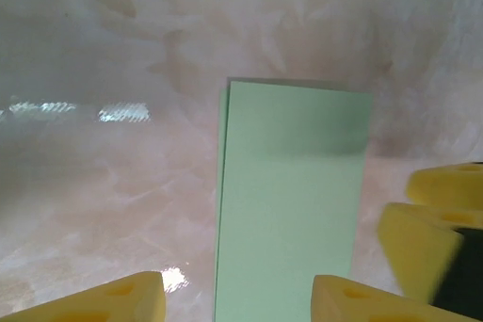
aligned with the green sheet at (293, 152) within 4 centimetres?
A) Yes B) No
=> A) Yes
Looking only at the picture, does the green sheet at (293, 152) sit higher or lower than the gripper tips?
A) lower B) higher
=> B) higher
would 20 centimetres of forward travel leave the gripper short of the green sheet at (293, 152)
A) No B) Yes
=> A) No
